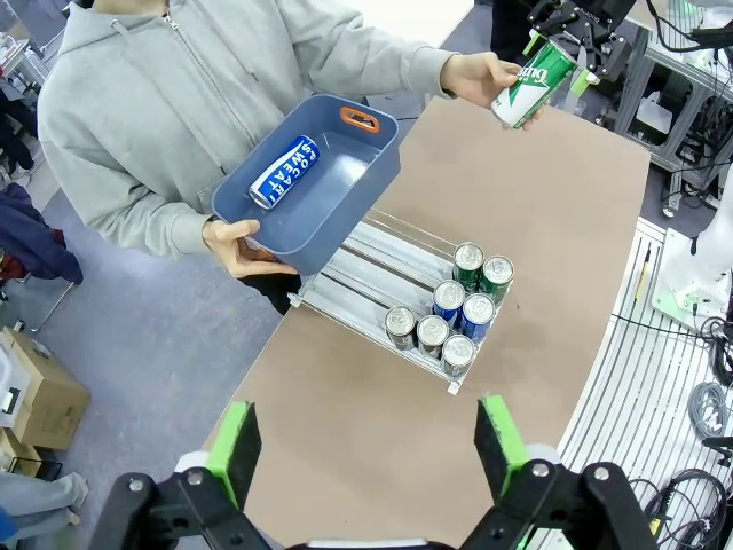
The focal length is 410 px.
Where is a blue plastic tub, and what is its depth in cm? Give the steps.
Location: (296, 229)
Edge pixels: (257, 244), (366, 107)
Apparent size = √((366 - 257)² + (244 - 107)²) = 175 px
Physical size ≈ 28.5 cm
Distance = focal length × physical size / apparent size = 410 × 28.5 / 175 = 66.8 cm
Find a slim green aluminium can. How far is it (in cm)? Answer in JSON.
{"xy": [551, 65], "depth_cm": 43.2}
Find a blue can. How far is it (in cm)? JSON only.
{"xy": [268, 189], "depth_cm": 63.5}
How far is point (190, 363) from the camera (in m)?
1.781
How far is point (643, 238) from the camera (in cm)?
93.0
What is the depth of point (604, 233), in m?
0.804
